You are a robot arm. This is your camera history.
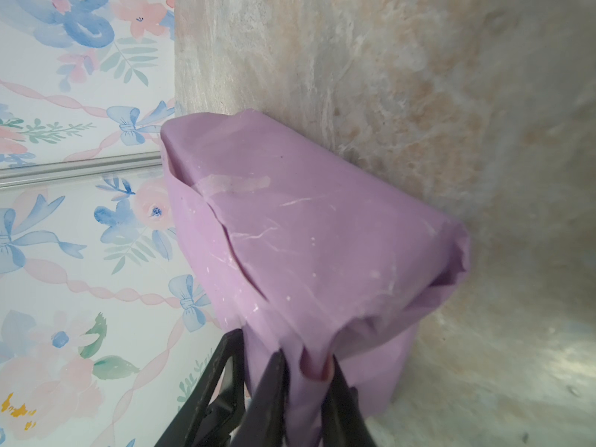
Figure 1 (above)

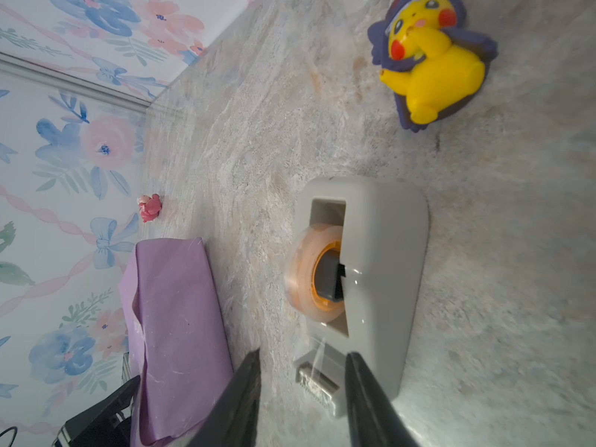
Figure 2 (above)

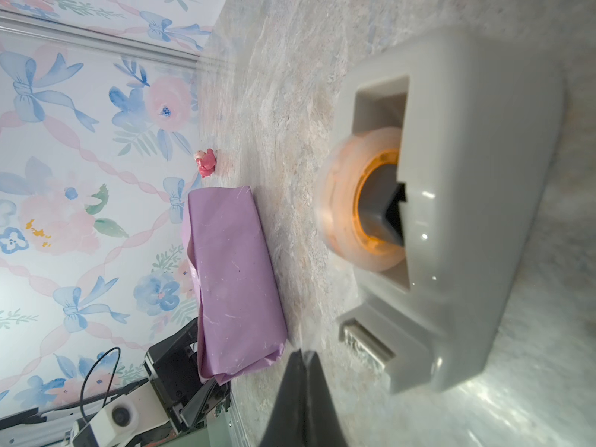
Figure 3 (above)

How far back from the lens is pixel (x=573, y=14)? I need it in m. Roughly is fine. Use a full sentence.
The image puts pixel (x=573, y=14) at a depth of 0.07 m.
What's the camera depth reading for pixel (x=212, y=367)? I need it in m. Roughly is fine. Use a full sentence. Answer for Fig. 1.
Along the camera's viewing axis, pixel (x=212, y=367) is 0.14 m out.
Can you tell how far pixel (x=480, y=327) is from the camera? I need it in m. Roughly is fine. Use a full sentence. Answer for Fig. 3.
Looking through the camera, pixel (x=480, y=327) is about 0.09 m away.
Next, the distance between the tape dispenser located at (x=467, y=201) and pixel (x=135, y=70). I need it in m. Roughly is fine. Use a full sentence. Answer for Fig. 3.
The tape dispenser located at (x=467, y=201) and pixel (x=135, y=70) are 0.90 m apart.
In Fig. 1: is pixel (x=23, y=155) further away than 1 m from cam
no
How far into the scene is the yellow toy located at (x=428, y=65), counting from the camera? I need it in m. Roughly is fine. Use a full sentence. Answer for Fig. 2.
In camera coordinates, the yellow toy located at (x=428, y=65) has a depth of 0.11 m.
